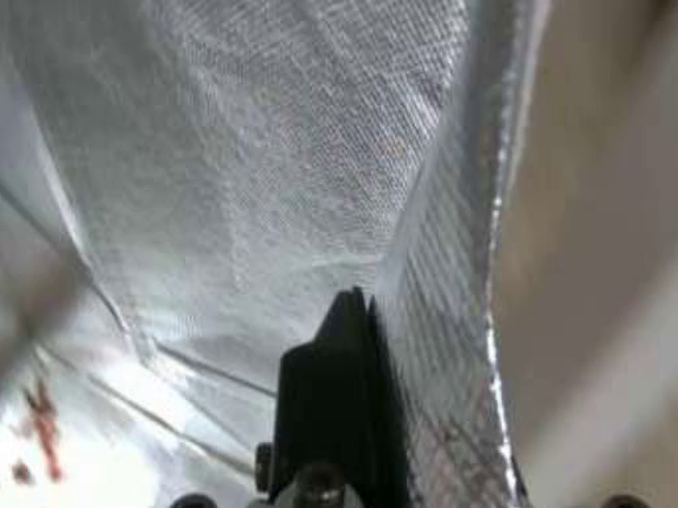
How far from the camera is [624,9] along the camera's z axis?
2.009ft

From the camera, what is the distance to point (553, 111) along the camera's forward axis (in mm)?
521

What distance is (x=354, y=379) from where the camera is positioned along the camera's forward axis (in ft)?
0.366

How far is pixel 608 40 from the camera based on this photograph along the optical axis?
0.584 meters

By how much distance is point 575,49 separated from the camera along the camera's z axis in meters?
0.566

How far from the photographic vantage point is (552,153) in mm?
498
